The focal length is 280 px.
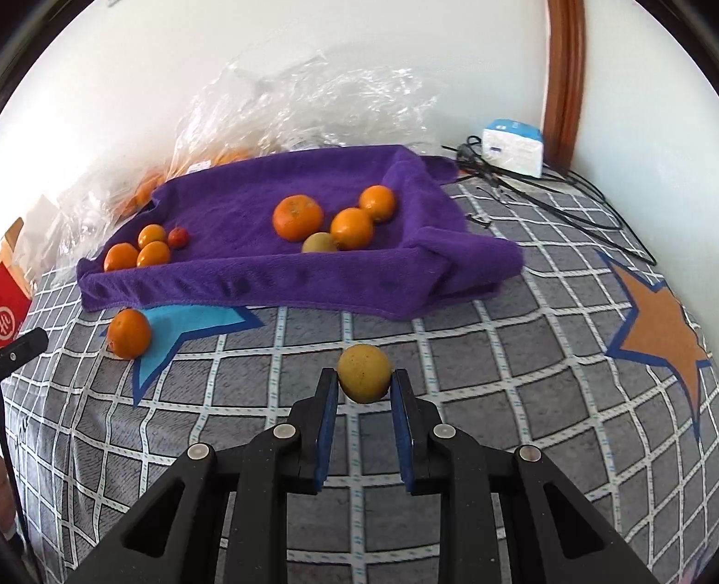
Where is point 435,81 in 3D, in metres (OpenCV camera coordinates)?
(0.108, -0.309, 0.321)

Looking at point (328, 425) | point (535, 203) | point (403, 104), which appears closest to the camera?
point (328, 425)

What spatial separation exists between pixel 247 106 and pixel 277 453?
47.3cm

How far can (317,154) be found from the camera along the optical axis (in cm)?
30.8

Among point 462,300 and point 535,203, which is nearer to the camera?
point 462,300

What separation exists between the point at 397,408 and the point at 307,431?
3.4 centimetres

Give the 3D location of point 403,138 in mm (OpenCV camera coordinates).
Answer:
(63, -226, 372)

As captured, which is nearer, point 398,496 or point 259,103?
point 398,496

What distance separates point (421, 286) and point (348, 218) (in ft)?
0.26

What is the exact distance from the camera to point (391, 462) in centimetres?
11.4

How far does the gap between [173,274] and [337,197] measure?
6.82 inches

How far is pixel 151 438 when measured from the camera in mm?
120

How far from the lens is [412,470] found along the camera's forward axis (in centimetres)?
6.5

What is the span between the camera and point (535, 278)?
0.18m

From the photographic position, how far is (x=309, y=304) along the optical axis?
181 mm

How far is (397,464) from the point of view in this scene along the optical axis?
0.369 feet

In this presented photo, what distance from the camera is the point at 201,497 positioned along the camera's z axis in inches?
1.84

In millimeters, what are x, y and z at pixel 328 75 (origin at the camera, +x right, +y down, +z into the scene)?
(-48, -334, 343)

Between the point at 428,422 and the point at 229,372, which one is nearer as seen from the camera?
the point at 428,422

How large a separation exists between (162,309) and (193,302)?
3.8cm

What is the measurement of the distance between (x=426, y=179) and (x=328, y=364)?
179mm

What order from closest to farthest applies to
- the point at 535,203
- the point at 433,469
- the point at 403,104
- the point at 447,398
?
the point at 433,469
the point at 447,398
the point at 535,203
the point at 403,104

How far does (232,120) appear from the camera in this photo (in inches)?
14.37
